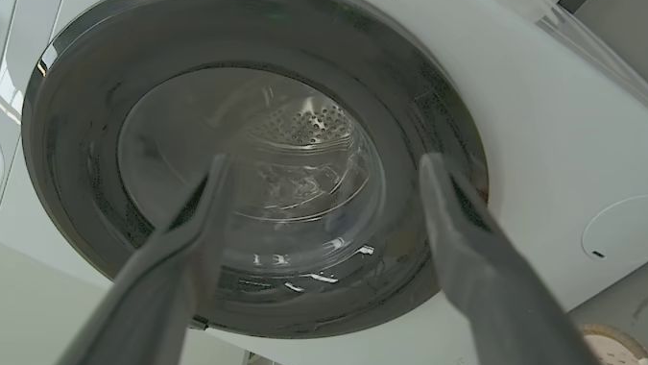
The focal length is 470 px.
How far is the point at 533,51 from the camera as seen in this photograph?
1.377ft

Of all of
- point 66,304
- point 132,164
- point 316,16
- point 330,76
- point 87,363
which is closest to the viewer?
point 87,363

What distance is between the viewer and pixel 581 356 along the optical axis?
2.59 inches

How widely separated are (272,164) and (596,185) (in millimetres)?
370

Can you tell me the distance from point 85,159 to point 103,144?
0.089 feet

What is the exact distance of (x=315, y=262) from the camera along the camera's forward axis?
0.640 m

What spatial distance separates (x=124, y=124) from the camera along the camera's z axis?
49.7 centimetres

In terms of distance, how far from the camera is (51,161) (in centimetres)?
50.2

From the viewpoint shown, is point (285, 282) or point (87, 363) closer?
point (87, 363)

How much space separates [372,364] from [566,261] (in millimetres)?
334

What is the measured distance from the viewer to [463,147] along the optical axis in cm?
44.2

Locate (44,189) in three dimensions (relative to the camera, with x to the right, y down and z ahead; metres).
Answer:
(-0.312, 0.008, 0.525)

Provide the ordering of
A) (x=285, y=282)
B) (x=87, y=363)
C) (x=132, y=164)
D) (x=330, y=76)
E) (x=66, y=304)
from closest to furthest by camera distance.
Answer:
(x=87, y=363), (x=330, y=76), (x=132, y=164), (x=285, y=282), (x=66, y=304)

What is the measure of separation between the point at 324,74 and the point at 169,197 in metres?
0.283

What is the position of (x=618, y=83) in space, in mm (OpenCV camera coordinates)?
(279, -94, 443)

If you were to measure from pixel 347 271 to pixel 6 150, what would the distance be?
16.86 inches

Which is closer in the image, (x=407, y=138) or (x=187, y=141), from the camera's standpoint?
(x=407, y=138)

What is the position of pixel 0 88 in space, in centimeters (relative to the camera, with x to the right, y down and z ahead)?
(-34.2, -9.9, 48.7)

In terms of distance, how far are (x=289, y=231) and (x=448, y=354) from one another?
310 millimetres

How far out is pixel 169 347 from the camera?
0.078m

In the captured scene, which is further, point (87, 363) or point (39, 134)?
point (39, 134)

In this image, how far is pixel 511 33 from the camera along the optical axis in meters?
0.410

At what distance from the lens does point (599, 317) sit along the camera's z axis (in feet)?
2.103
